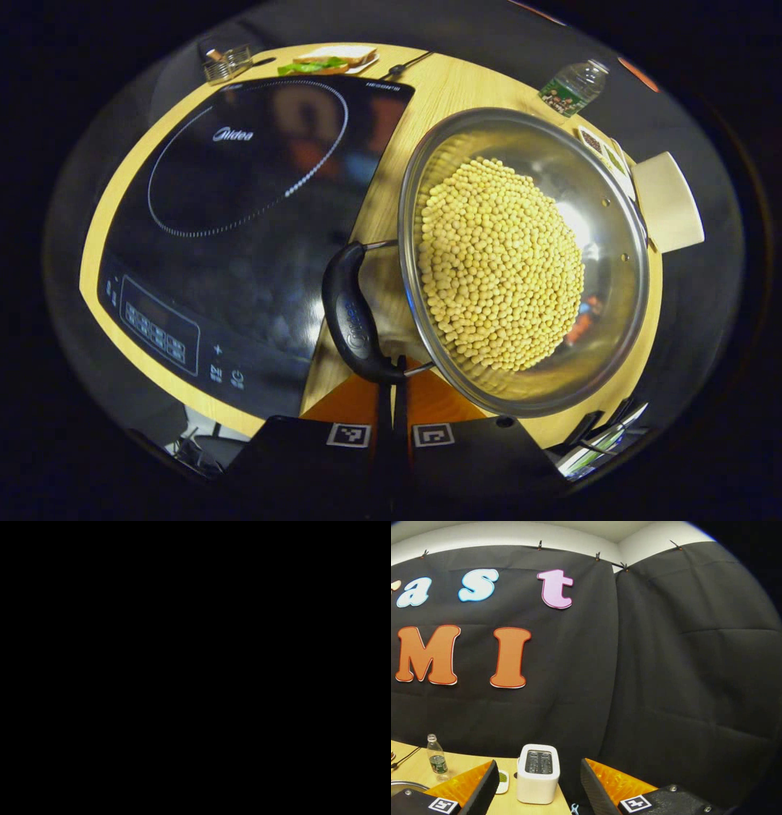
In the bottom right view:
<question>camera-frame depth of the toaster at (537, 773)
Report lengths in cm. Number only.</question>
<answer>33</answer>
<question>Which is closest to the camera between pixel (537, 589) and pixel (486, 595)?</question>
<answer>pixel (486, 595)</answer>
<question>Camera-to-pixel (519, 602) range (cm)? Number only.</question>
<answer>62</answer>
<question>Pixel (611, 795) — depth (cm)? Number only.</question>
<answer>8</answer>
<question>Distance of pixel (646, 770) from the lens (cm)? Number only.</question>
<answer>54</answer>
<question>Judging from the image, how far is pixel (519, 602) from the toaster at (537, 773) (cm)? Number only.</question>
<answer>69</answer>
